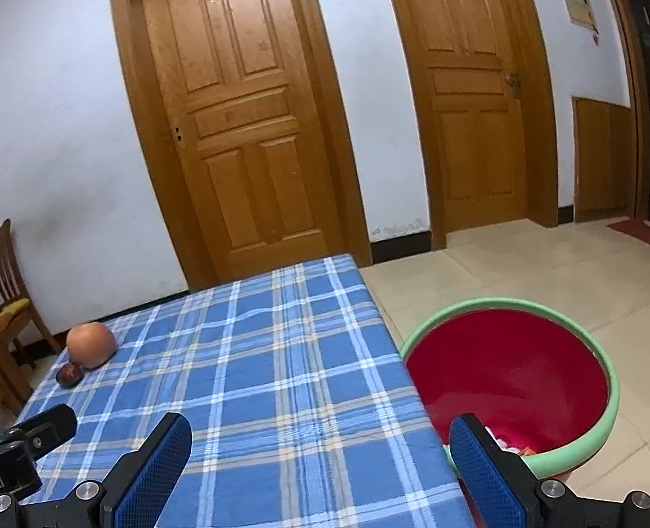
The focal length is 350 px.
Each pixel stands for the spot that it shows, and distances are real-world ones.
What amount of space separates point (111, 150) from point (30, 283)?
3.179 feet

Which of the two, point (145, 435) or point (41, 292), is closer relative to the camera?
point (145, 435)

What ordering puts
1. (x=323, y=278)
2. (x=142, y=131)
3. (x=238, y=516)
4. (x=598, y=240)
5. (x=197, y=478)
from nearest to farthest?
1. (x=238, y=516)
2. (x=197, y=478)
3. (x=323, y=278)
4. (x=142, y=131)
5. (x=598, y=240)

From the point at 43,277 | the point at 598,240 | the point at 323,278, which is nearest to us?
the point at 323,278

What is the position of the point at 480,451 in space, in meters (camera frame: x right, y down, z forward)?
(0.045, 0.051, 0.081)

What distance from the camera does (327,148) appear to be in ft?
5.738

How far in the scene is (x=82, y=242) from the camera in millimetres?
1542

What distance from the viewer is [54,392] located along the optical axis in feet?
1.229

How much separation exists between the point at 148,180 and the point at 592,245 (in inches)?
96.28

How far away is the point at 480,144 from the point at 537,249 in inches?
28.19

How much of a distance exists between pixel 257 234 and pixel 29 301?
140.5 cm

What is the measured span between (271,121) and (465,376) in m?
1.654

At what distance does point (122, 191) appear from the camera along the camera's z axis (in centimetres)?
150.1

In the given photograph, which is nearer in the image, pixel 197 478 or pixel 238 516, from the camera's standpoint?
pixel 238 516

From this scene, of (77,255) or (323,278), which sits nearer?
(323,278)

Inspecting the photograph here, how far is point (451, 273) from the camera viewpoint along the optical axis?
1.615m

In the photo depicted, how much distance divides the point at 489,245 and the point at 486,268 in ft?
0.956

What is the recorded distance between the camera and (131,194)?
1516 millimetres

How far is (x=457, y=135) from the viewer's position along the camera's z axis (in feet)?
6.167

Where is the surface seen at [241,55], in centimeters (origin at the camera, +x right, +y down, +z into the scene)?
(-42.8, -111.9, 156.5)

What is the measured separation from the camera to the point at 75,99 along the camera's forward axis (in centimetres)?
126.9

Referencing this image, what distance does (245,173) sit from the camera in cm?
181.0

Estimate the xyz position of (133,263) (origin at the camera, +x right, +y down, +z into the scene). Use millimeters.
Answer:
(-1003, -37, 1642)
